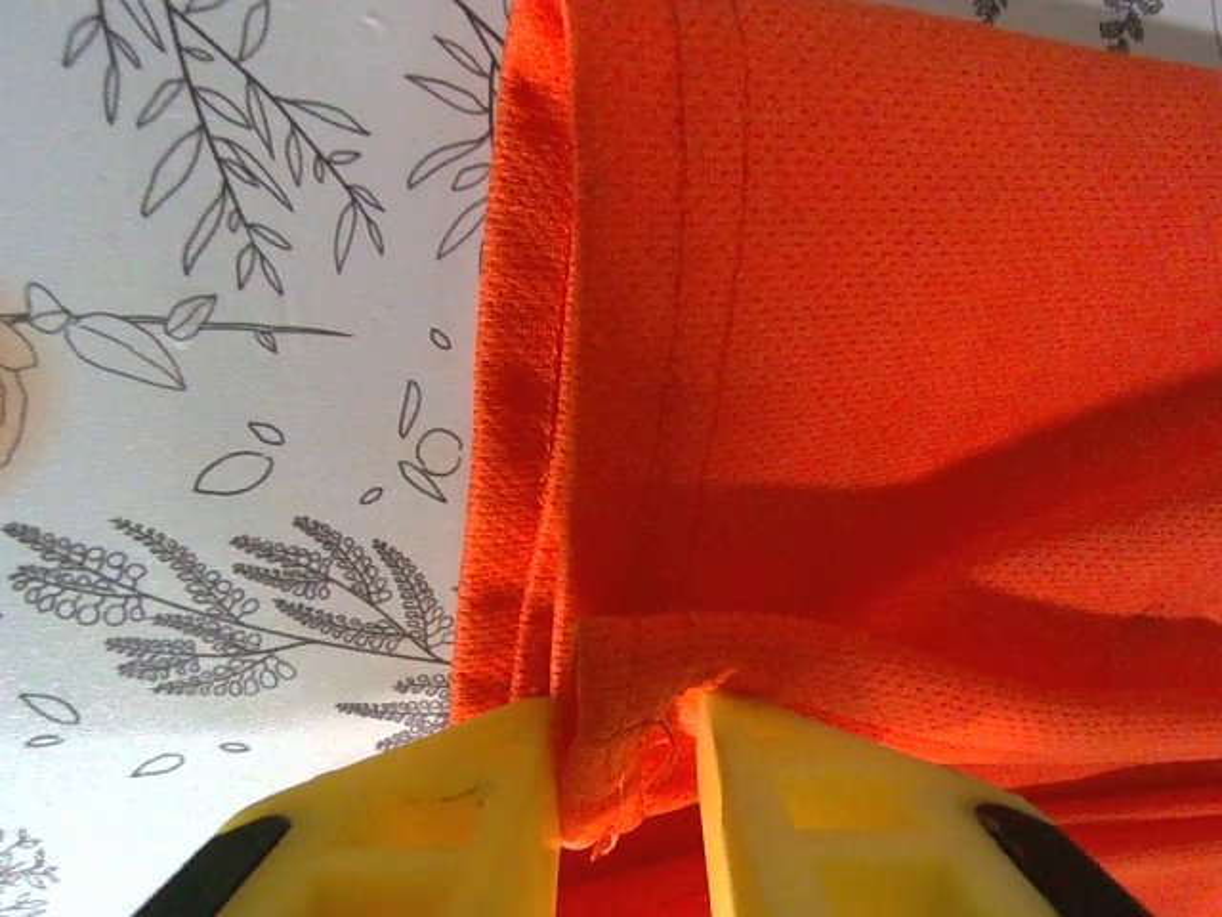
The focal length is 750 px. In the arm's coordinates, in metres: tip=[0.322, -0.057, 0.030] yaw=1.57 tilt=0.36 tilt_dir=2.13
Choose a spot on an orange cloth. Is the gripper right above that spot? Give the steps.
Orange cloth: at (850, 373)
Where the gripper would land: (631, 731)
Gap right in the picture ≈ 0.032 m
Gap up in the picture ≈ 0.043 m
Picture right, in the arm's axes = (cos(yaw), sin(yaw)) = (cos(1.57), sin(1.57)) = (0.001, 1.000)
Picture up, in the arm's axes = (-sin(yaw), cos(yaw)) = (-1.000, 0.001)
Move = gap right × picture right + gap up × picture up = 0.032 × (0.001, 1.000) + 0.043 × (-1.000, 0.001) = (-0.043, 0.032) m
Target = tip + move = (0.322, -0.057) + (-0.043, 0.032) = (0.279, -0.025) m
Length of the move = √((-0.043)² + 0.032²) = 0.054 m
Lined up (within 0.02 m)? 0.054 ≥ 0.02, so no
